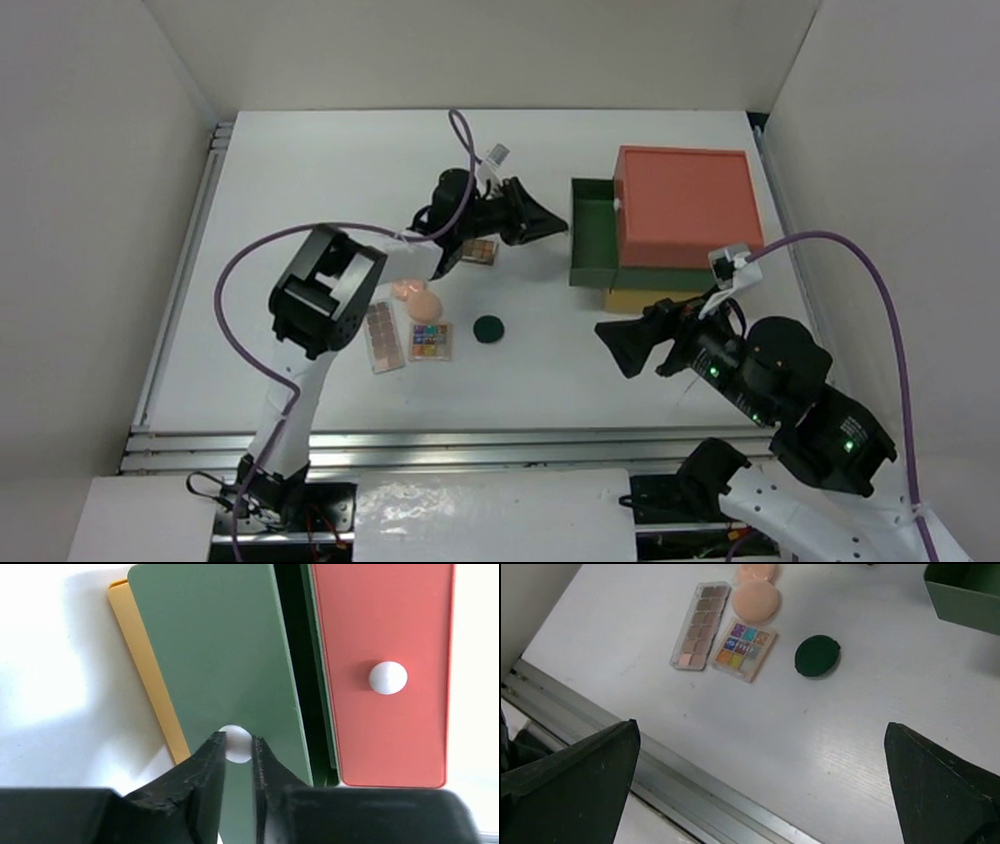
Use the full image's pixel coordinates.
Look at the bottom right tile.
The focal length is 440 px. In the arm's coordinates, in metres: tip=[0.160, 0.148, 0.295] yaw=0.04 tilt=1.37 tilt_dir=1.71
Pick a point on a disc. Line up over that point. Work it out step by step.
Disc: at (817, 655)
Going straight down, the gripper lands at: (915, 834)
Offset right in the image: about -0.078 m
Offset up in the image: about 0.194 m
Image right, in the arm's axes = (cos(yaw), sin(yaw)) = (cos(0.04), sin(0.04)) = (0.999, 0.040)
Image up, in the arm's axes = (-sin(yaw), cos(yaw)) = (-0.040, 0.999)
Move = offset right * image right + offset up * image up = -0.078 * (0.999, 0.040) + 0.194 * (-0.040, 0.999) = (-0.086, 0.191) m
New position = tip + move = (0.160, 0.148) + (-0.086, 0.191) = (0.074, 0.339) m
Distance to move = sqrt((-0.086)^2 + 0.191^2) = 0.209 m
Lined up already (within 0.02 m)? 0.209 >= 0.02, so no
